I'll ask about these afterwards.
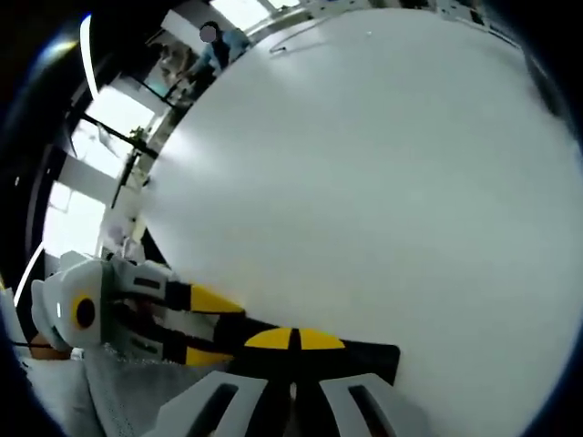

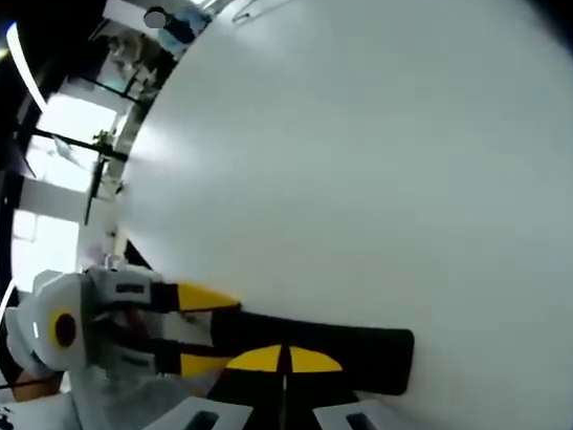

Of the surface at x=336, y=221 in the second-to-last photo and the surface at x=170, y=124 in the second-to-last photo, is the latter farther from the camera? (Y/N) Y
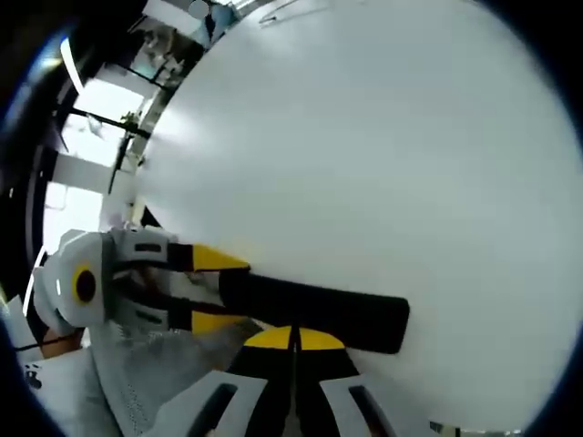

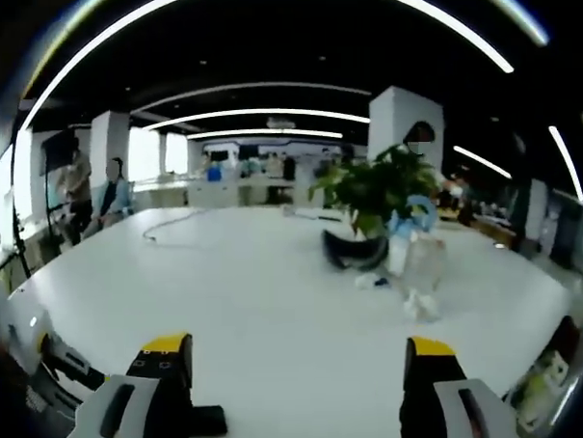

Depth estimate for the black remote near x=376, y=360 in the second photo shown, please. 3.4 inches
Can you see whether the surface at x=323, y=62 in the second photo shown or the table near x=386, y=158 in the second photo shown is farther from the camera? The surface at x=323, y=62 in the second photo shown
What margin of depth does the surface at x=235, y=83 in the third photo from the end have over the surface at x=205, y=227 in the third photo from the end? 2.3 inches
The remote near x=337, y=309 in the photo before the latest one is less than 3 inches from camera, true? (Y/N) N
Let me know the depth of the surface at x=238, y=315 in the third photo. 5.9 inches
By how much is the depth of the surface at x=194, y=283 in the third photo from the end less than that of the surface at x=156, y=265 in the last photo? 9.7 inches
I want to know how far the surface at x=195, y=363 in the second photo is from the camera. 5.0 inches
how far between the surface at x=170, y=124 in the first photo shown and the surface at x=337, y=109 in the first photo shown 88.2 inches
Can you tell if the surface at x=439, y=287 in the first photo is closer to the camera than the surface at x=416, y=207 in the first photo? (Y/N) Y
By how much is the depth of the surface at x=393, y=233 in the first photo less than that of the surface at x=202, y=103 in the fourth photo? 148.9 inches
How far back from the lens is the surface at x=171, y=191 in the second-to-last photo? 11.5 inches
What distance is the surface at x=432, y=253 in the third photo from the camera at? 3.8 inches
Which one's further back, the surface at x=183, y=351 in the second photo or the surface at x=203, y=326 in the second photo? The surface at x=203, y=326 in the second photo
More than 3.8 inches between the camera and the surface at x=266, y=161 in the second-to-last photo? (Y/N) Y
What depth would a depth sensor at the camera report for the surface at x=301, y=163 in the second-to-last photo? 6.1 inches
